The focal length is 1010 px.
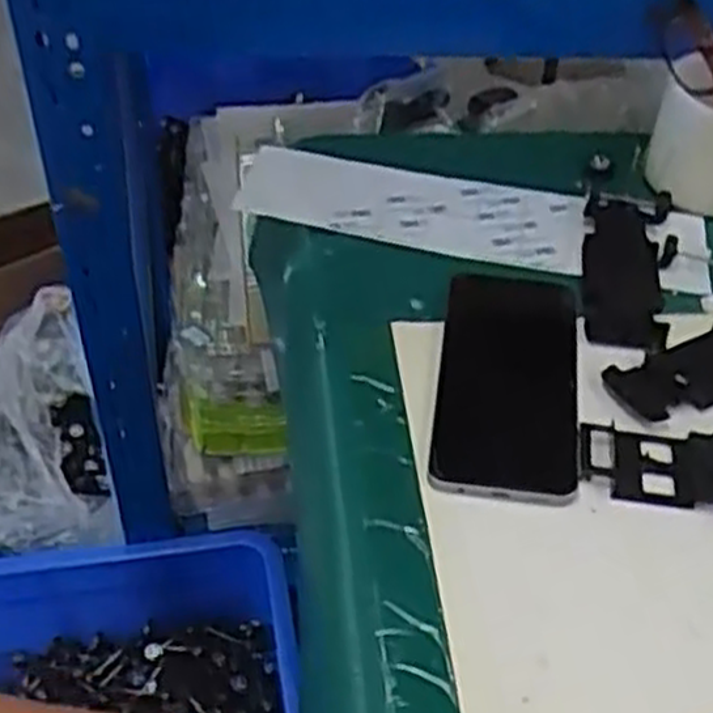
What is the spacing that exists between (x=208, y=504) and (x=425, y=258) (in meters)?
0.484

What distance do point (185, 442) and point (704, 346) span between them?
0.579 metres

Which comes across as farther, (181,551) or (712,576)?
(181,551)

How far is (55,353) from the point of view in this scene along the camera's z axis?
4.162 ft

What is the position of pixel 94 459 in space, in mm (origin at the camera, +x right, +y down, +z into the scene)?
(-307, 123, 1210)

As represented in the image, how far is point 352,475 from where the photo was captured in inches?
19.61

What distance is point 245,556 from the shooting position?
3.358 ft

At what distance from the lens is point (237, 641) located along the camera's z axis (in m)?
1.073

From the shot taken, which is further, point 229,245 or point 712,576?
point 229,245

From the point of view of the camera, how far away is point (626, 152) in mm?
698

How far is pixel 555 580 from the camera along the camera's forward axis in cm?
45.7

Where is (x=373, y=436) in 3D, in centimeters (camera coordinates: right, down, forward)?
(0.9, 4.1, 51.9)

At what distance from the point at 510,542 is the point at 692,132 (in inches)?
12.83

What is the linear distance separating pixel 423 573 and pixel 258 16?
0.440 meters

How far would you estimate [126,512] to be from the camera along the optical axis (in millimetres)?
1008

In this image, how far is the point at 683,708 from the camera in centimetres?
41.5

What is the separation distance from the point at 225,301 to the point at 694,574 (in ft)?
1.766

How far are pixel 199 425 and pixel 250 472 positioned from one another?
75 mm

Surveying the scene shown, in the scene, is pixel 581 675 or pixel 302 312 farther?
pixel 302 312

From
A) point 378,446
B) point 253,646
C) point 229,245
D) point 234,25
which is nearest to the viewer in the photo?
point 378,446

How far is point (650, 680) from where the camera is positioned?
424 millimetres

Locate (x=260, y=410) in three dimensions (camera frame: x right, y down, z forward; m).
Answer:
(-0.085, 0.049, 0.915)

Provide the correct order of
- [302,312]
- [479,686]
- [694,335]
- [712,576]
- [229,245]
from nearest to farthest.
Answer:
[479,686]
[712,576]
[694,335]
[302,312]
[229,245]
